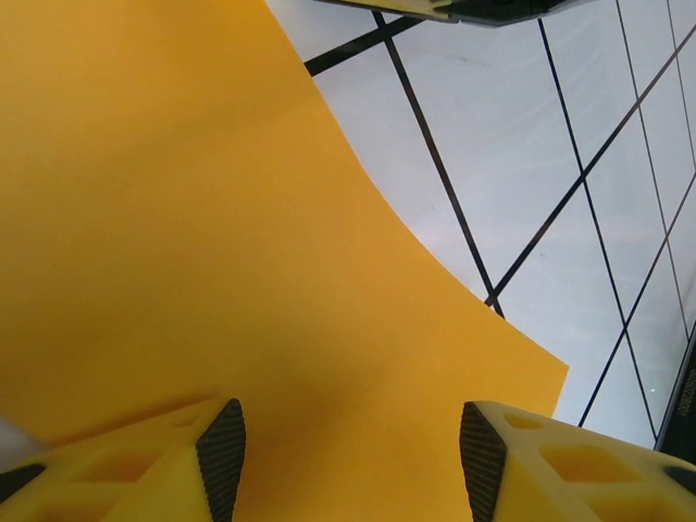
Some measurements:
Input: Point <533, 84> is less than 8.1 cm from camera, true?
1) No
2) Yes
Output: 1
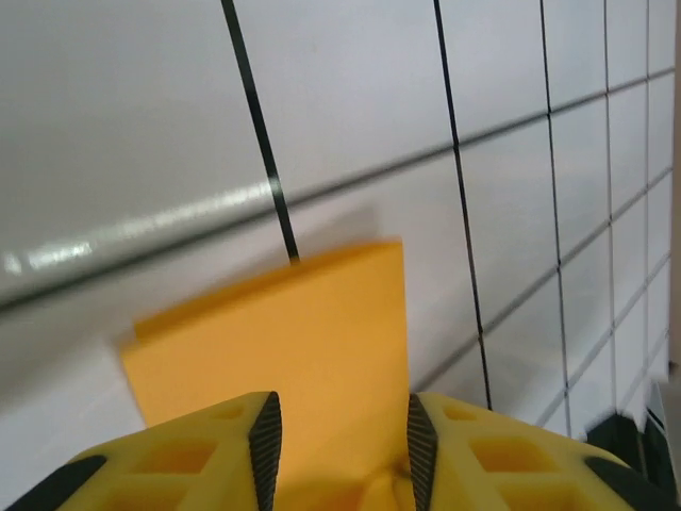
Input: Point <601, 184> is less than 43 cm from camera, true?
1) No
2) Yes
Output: 2
